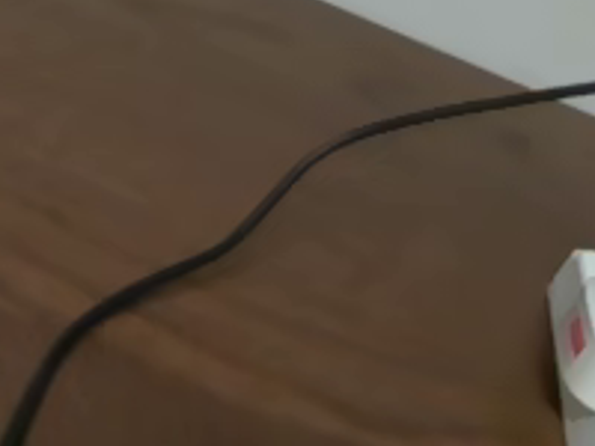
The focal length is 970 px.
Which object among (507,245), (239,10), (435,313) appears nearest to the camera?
(435,313)

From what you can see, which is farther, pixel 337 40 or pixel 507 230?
pixel 337 40

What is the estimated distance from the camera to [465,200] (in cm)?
47.3

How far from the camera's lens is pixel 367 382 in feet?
1.17

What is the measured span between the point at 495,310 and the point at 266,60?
0.19 metres

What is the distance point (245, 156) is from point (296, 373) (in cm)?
12.6

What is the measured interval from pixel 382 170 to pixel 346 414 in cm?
16.0

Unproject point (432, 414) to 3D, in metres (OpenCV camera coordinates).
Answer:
(0.048, 0.067, 0.353)

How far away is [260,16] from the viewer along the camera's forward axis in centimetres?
55.3

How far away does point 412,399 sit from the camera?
355mm

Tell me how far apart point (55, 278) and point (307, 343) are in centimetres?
9.3

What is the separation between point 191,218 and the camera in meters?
0.39

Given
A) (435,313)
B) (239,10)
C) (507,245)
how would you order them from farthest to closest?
(239,10), (507,245), (435,313)

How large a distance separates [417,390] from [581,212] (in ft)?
0.63

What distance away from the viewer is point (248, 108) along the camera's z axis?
47.1 centimetres

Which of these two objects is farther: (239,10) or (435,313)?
(239,10)

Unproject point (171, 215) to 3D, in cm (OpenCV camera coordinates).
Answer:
(-5.0, -0.4, 38.7)

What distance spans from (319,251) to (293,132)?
0.279 feet

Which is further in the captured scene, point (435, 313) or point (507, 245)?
point (507, 245)

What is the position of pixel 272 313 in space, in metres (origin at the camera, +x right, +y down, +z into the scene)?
(-0.010, 0.033, 0.365)

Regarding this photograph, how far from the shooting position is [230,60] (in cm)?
50.2

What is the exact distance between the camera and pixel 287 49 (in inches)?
21.05

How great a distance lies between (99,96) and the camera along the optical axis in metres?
0.43
